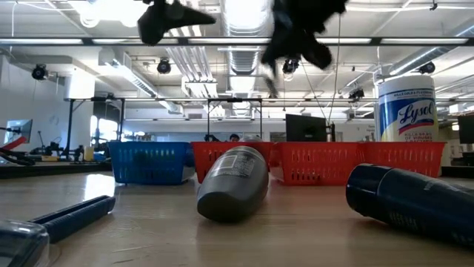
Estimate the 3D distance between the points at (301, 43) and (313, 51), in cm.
5.8
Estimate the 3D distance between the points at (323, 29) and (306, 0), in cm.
5.0
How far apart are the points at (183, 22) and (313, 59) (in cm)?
23.8
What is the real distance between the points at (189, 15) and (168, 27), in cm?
3.7
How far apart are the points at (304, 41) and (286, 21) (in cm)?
4.3
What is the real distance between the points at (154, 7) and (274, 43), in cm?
18.6
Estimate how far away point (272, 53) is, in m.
0.38
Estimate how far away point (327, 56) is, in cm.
40.8
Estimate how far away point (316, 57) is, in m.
0.43
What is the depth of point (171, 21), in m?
0.36
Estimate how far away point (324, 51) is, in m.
0.40
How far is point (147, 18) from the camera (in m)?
0.37
